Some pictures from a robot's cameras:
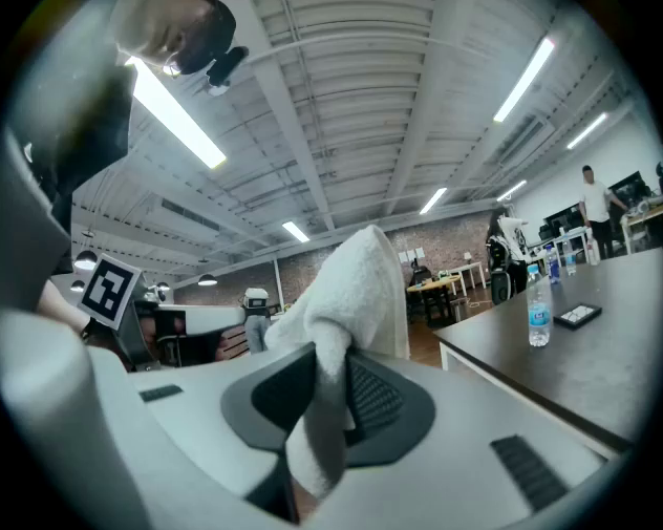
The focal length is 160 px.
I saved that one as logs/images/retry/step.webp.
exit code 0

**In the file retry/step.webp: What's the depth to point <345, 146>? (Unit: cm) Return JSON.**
{"answer_cm": 202}

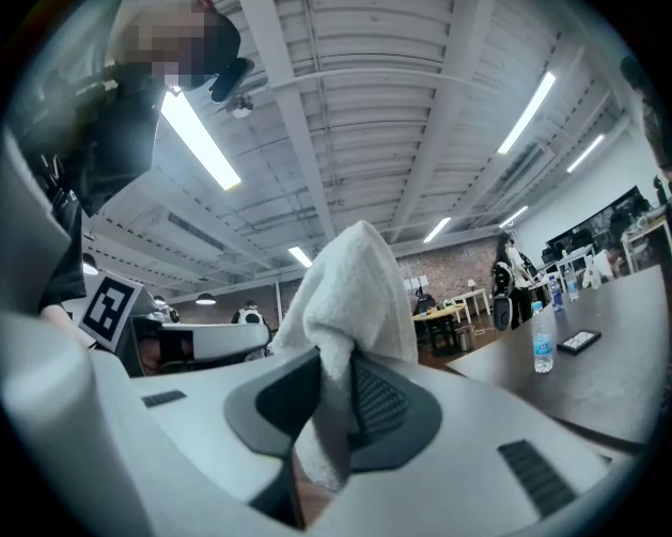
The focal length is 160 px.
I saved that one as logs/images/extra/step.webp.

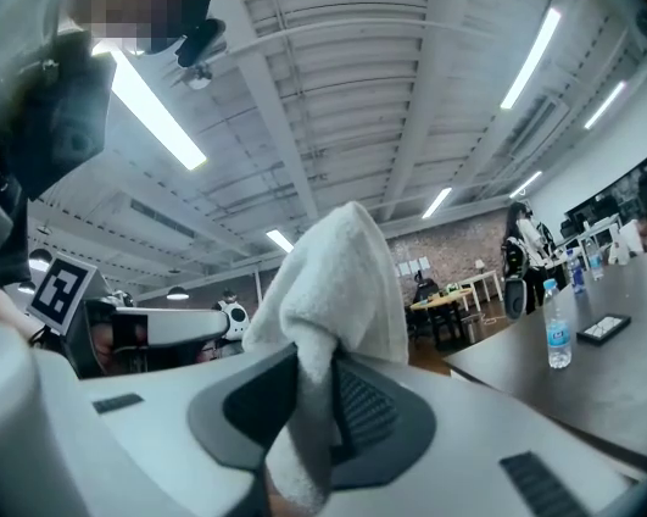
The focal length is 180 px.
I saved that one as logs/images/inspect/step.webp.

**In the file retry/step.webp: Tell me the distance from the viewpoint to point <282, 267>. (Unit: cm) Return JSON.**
{"answer_cm": 476}

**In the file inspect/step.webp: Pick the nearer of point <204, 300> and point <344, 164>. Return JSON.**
{"answer": "point <344, 164>"}

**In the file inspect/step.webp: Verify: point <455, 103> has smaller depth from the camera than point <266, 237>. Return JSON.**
{"answer": true}

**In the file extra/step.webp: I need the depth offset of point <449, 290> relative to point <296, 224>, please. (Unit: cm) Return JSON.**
{"answer_cm": 96}

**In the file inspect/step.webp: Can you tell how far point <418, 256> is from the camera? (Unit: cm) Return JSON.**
{"answer_cm": 447}

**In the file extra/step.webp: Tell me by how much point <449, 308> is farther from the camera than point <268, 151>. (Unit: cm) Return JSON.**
{"answer_cm": 68}

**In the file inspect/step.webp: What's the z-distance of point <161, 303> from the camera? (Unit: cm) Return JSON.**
{"answer_cm": 488}

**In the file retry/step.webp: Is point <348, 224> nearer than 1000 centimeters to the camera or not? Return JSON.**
{"answer": true}

